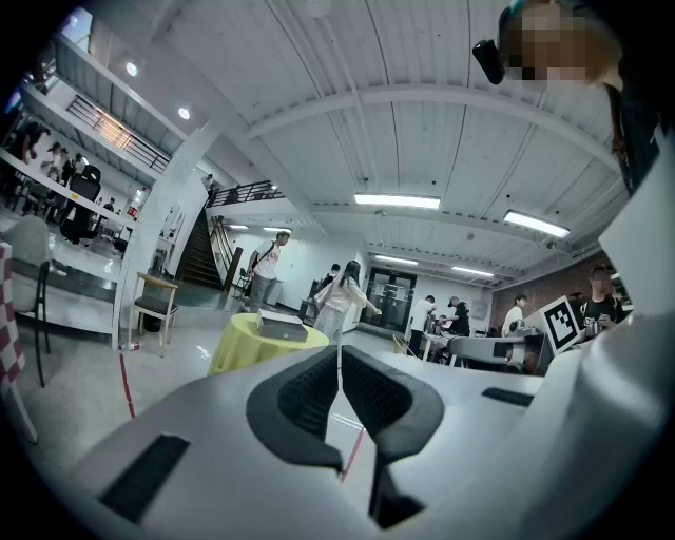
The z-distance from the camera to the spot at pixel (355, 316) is 18.3 ft.
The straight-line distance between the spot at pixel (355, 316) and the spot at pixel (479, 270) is 13.9 ft.
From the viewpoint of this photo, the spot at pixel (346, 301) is 6.6 ft away.
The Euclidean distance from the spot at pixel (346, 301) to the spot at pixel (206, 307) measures 6.7 ft.
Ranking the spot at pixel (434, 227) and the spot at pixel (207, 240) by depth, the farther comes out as the spot at pixel (207, 240).
